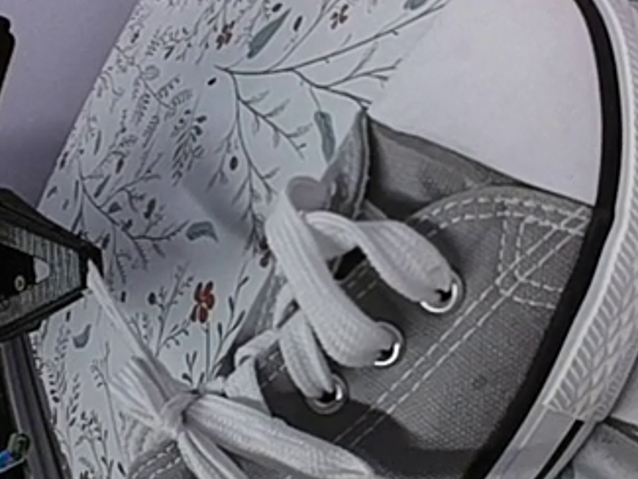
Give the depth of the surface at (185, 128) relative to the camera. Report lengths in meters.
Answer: Estimated at 0.355 m.
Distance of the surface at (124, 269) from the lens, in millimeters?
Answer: The camera is 356 mm from the surface at (124, 269).
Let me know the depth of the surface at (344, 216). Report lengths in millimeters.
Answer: Depth: 132 mm.
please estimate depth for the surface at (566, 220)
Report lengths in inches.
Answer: Maybe 4.7 in.
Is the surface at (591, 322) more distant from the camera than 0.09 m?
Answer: yes
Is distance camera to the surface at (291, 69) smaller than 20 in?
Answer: yes
